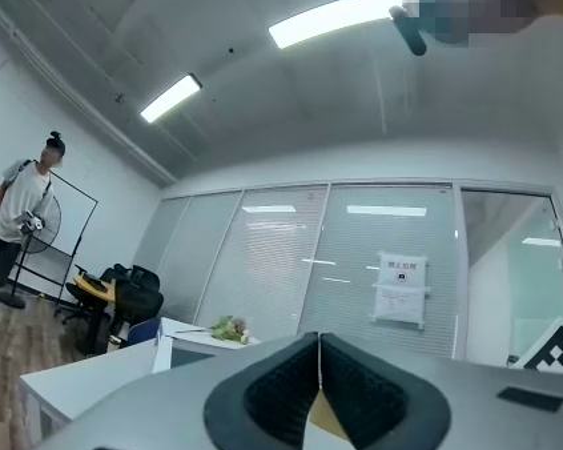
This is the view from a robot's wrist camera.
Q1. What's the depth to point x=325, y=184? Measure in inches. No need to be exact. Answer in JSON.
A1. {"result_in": 81}

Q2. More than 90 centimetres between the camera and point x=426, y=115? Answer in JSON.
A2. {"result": true}

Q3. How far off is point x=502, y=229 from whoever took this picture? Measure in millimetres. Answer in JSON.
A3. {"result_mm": 1041}

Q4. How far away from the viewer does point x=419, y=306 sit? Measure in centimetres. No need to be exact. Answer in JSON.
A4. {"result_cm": 114}

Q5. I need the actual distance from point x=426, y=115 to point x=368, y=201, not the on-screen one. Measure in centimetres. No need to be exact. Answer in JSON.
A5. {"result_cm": 145}

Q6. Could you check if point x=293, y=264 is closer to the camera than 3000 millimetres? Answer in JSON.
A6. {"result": true}

